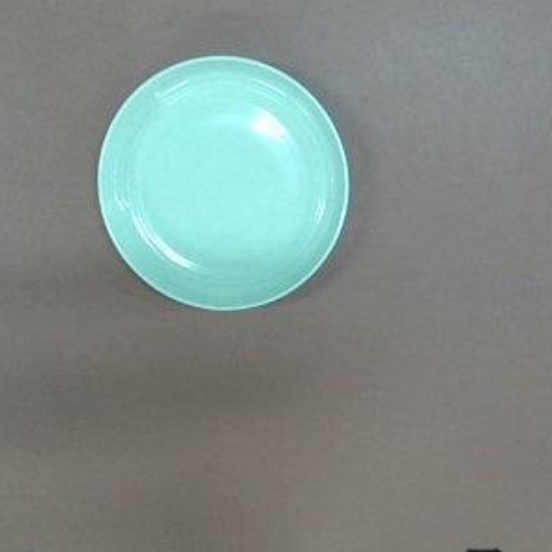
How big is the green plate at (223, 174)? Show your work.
True size ≈ 19.8 cm
Opposite edges: (133, 93), (313, 273)
Size in the image = √((313 - 133)² + (273 - 93)²) = 255 px
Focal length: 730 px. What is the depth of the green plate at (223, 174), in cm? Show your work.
Depth = focal length × true size / size in the image = 730 × 19.8 / 255 = 56.7 cm
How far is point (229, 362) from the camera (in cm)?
62.5
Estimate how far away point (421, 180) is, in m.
0.588
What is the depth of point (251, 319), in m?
0.616
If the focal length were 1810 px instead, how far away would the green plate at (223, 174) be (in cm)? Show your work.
Depth = focal length × true size / size in the image = 1810 × 19.8 / 255 = 140.5 cm
